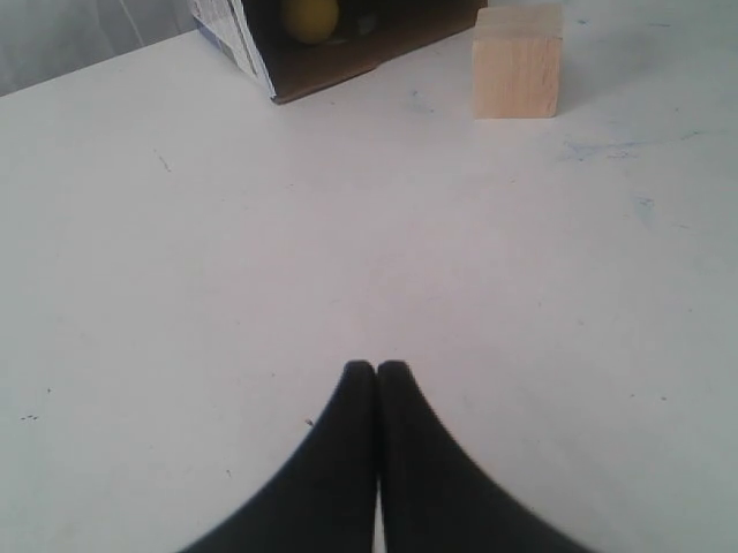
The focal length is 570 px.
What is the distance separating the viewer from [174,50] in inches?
25.07

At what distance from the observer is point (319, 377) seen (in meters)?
0.28

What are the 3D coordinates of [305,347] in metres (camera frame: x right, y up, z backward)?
(-0.032, -0.050, -0.294)

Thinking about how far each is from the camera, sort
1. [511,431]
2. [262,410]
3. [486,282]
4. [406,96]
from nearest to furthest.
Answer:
[511,431] < [262,410] < [486,282] < [406,96]

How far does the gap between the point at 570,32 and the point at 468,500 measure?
54.4 centimetres

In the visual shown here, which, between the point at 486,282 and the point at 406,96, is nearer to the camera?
the point at 486,282

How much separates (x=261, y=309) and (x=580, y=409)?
6.76 inches

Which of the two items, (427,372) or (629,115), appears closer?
(427,372)

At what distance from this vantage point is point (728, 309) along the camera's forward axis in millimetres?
274

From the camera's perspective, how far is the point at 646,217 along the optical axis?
1.083 feet

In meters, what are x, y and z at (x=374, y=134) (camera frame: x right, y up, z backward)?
(0.005, 0.091, -0.444)

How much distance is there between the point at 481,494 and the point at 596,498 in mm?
177

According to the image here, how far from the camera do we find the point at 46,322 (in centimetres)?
33.6

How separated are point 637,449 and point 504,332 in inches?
3.03

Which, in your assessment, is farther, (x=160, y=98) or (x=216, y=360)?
(x=160, y=98)

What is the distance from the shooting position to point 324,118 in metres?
0.47

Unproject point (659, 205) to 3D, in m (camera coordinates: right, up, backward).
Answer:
(0.171, 0.027, -0.336)

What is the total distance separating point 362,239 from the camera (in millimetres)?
352

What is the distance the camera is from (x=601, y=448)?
0.23 m

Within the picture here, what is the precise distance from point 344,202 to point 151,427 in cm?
18.4

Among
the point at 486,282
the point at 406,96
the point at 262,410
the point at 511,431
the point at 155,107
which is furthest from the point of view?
the point at 155,107

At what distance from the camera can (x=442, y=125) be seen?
440mm

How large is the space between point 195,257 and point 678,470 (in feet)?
0.92
